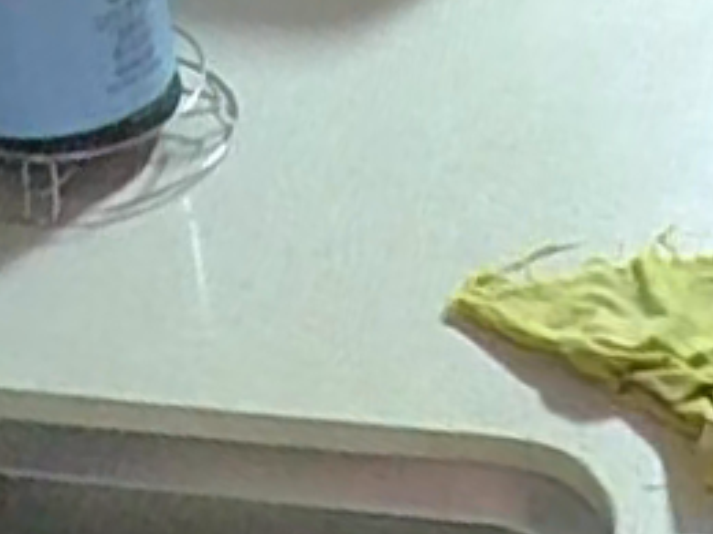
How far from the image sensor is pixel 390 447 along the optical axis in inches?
31.00

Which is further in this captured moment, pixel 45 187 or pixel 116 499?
pixel 45 187

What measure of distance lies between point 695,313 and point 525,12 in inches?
11.81

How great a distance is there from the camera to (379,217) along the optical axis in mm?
915

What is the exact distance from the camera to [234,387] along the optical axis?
81.7cm

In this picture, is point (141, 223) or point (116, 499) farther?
point (141, 223)

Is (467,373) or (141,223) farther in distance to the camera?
(141,223)

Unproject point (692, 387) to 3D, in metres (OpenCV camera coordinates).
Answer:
(0.166, 0.060, 0.751)

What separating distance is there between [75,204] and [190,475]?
22.5 centimetres

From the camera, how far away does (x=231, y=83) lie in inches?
39.94

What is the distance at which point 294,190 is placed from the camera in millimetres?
946

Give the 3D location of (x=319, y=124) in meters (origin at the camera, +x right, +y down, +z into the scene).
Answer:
(-0.024, -0.091, 0.971)

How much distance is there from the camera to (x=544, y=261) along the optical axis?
85.9 cm

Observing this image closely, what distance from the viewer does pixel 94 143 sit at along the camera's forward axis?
36.25 inches

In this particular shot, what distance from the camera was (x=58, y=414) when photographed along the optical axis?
0.812 m

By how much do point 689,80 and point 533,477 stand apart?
376mm

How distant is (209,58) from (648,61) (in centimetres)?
29.7

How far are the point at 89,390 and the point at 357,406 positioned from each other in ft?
0.483

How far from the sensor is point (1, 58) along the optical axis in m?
0.885

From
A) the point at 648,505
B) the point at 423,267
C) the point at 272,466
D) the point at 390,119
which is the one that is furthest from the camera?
the point at 390,119

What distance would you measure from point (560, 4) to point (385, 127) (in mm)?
172

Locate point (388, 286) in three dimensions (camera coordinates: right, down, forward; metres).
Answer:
(0.018, 0.011, 0.864)

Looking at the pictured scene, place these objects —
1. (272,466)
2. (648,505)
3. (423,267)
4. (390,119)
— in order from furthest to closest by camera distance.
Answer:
1. (390,119)
2. (423,267)
3. (272,466)
4. (648,505)
